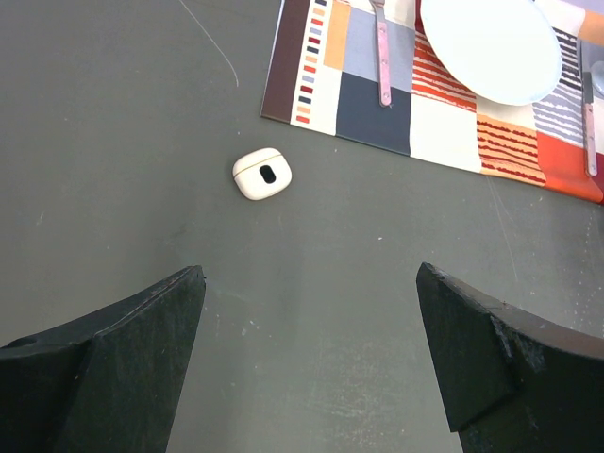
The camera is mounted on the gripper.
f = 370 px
I'd like the distance from the camera to the point at (382, 42). In centimeters, please. Leave out the unit. -> 44.8
Verify: the point at (250, 120) has smaller depth from the camera than the point at (523, 391). -> nope
For this image, determine the depth of the point at (19, 301). In centimeters, please. Leave out the unit. -> 28.9
At what distance from the camera does the point at (109, 297) appear, in centimeters? Leave out the unit. -> 30.7
Given 20 centimetres, is the point at (43, 67) nearer the camera than that? -> nope
